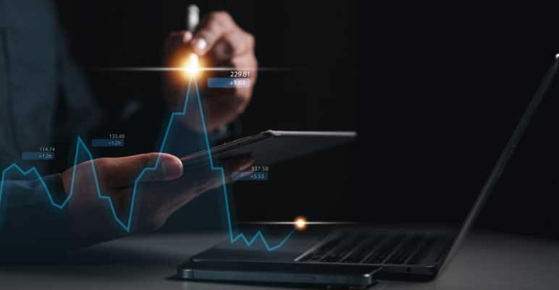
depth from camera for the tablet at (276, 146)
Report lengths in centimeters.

around 78.2 centimeters

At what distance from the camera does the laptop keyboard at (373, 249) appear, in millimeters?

around 811 millimeters

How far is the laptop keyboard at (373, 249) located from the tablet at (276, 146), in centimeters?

around 12.8 centimeters

